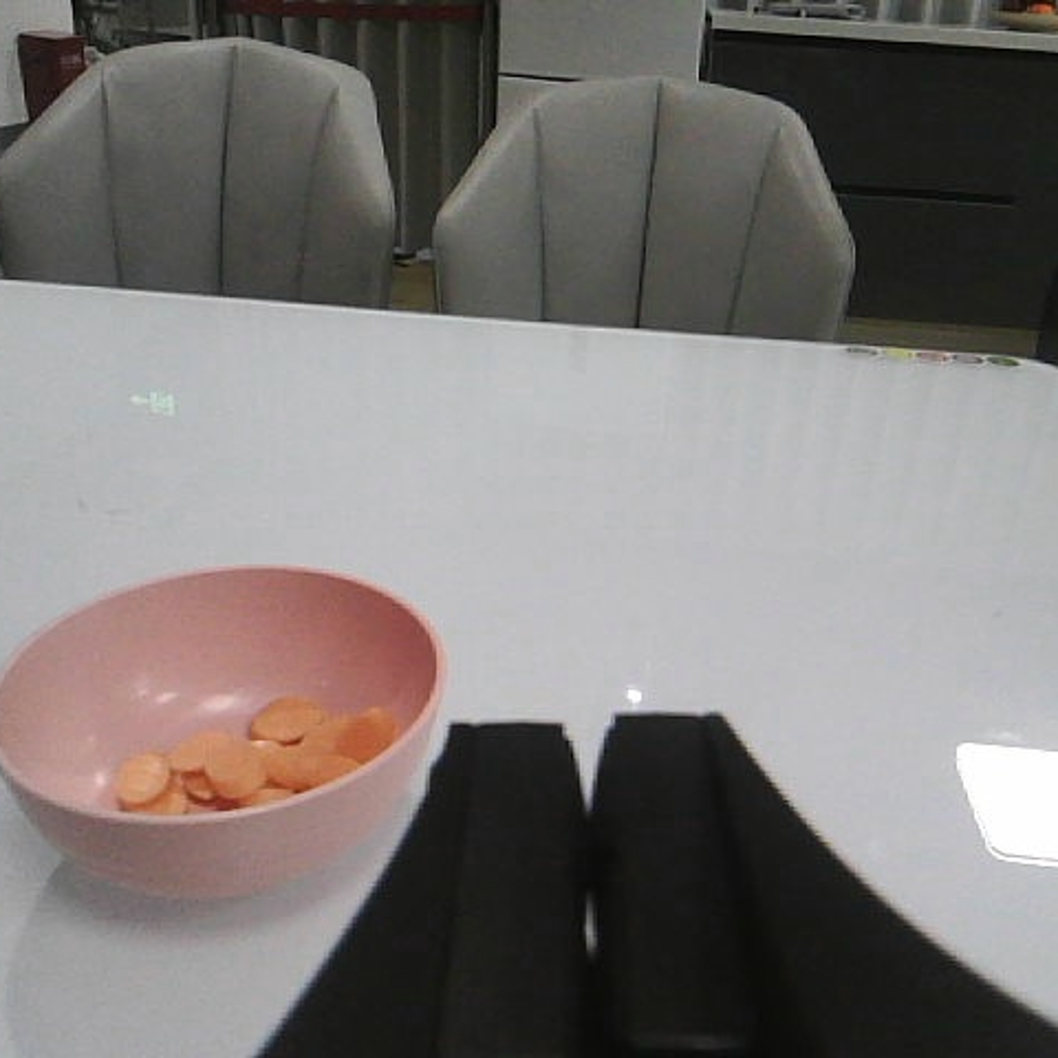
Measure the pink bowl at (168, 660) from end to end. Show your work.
Physical span ≈ 12.5 cm
Opposite edges: (18, 798), (442, 656)
Span in the image = √((442 - 18)² + (798 - 656)²) = 447 px
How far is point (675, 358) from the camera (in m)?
0.84
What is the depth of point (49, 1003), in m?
0.29
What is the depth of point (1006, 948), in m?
0.33
